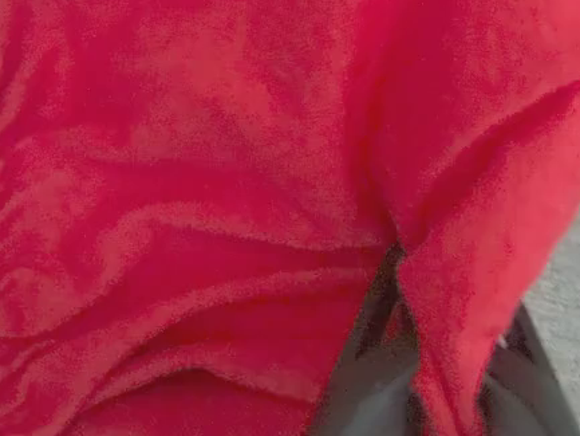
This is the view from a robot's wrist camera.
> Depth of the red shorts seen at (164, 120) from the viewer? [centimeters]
roughly 12.2cm
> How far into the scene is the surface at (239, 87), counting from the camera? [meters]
roughly 0.116m
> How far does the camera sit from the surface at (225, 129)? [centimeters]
roughly 11.7cm
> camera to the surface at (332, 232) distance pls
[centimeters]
roughly 11.4cm
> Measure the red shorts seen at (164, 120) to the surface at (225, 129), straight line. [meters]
roughly 0.012m
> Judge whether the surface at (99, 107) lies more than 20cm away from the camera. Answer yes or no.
no
